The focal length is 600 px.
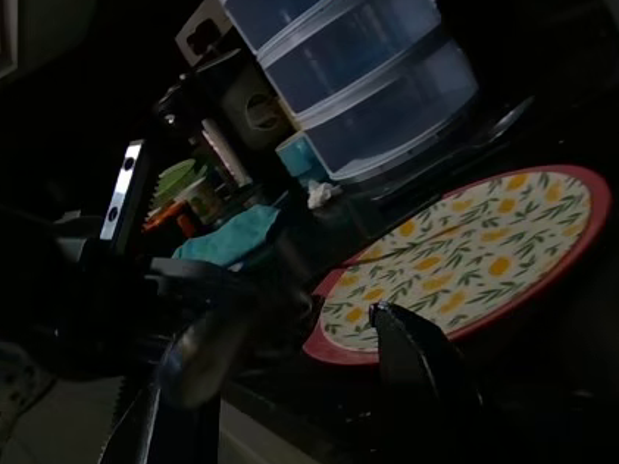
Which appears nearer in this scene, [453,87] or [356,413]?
[356,413]

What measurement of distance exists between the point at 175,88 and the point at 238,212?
0.730 ft

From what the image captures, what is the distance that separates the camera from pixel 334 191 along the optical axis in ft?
2.519

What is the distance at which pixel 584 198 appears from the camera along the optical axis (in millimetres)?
350

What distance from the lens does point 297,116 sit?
784 millimetres

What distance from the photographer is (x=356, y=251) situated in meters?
0.506

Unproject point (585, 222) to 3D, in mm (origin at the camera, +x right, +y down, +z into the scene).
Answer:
(146, -5, 328)

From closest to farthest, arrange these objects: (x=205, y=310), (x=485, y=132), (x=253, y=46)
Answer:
(x=205, y=310), (x=485, y=132), (x=253, y=46)

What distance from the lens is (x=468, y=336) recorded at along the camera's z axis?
29.9cm

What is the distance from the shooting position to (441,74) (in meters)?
0.715

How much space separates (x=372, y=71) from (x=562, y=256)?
1.432 ft

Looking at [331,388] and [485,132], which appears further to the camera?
[485,132]

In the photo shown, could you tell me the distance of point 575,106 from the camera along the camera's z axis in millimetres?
544

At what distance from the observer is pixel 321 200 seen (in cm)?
76.7

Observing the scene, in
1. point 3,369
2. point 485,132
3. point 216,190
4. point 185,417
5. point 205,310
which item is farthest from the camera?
point 216,190

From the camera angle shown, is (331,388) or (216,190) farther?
(216,190)

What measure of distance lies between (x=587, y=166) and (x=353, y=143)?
1.140ft

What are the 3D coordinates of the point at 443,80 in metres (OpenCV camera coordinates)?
(0.157, -0.181, 0.715)

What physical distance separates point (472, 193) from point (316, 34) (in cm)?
33.6

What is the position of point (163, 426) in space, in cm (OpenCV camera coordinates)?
(-1.8, 2.5, 7.3)

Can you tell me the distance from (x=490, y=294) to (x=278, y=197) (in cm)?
65.6

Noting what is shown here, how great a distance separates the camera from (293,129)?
97.8 cm

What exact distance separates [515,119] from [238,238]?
1.284 ft
